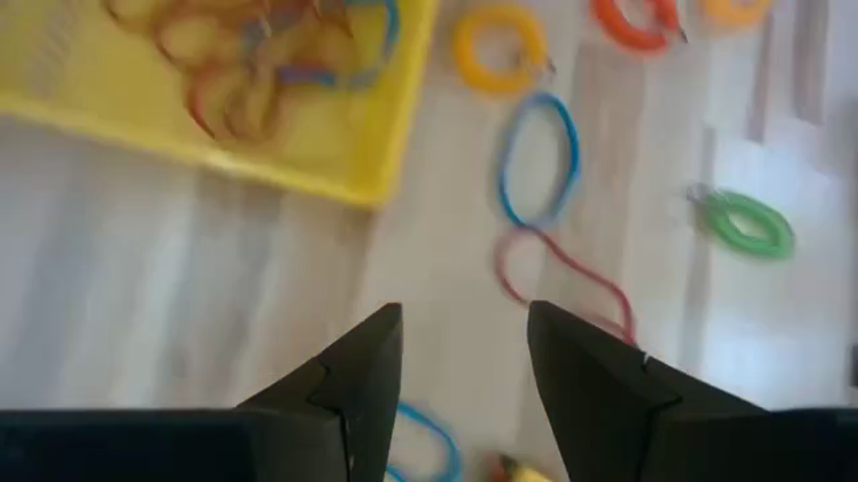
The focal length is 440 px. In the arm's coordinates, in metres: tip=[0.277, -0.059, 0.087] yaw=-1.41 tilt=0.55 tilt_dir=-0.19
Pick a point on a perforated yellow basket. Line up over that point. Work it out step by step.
Perforated yellow basket: at (90, 82)
Going straight down, the gripper lands at: (410, 318)
Error right in the picture ≈ -0.141 m
Error up in the picture ≈ 0.099 m
Picture right, in the arm's axes = (cos(yaw), sin(yaw)) = (cos(-1.41), sin(-1.41)) = (0.160, -0.987)
Picture up, in the arm's axes = (-sin(yaw), cos(yaw)) = (0.987, 0.160)
Move = error right × picture right + error up × picture up = -0.141 × (0.160, -0.987) + 0.099 × (0.987, 0.160) = (0.075, 0.155) m
New position = tip + move = (0.277, -0.059) + (0.075, 0.155) = (0.352, 0.096) m
Distance to move = √(0.075² + 0.155²) = 0.172 m
Lined up already (within 0.02 m)? 0.172 ≥ 0.02, so no
